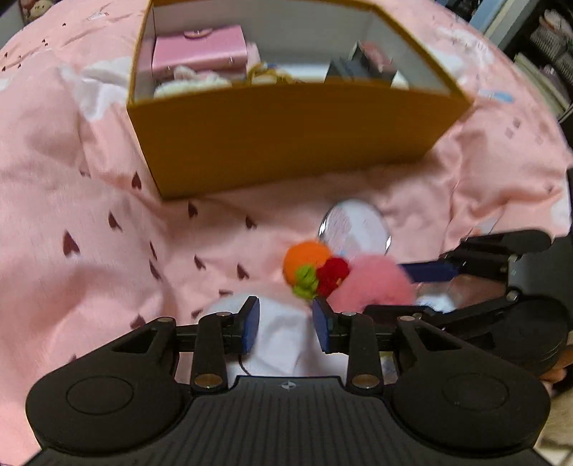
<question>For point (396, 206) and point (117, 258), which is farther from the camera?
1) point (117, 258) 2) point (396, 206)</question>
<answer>2</answer>
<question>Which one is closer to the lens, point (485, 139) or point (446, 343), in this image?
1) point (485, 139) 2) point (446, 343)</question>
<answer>2</answer>
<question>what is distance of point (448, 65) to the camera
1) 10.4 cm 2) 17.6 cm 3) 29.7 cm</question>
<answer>3</answer>
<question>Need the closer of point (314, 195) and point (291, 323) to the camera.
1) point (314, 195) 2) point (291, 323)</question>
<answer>2</answer>
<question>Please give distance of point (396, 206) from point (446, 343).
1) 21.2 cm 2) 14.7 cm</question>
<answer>1</answer>
